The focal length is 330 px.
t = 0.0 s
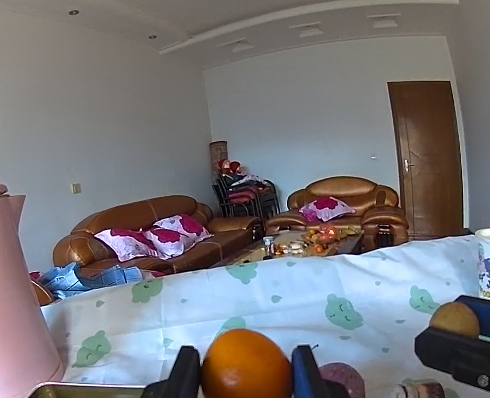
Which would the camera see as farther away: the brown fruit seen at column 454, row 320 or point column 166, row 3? point column 166, row 3
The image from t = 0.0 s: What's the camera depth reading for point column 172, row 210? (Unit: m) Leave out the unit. 3.45
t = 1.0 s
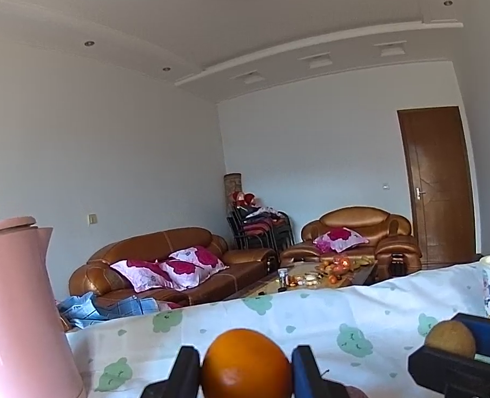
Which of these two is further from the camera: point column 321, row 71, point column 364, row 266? point column 321, row 71
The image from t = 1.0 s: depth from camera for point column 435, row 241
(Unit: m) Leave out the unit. 3.82
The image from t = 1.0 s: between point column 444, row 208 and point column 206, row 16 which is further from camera point column 444, row 208
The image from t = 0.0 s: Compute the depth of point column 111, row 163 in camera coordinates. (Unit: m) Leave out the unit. 3.17
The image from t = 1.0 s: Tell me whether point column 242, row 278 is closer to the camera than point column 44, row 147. no
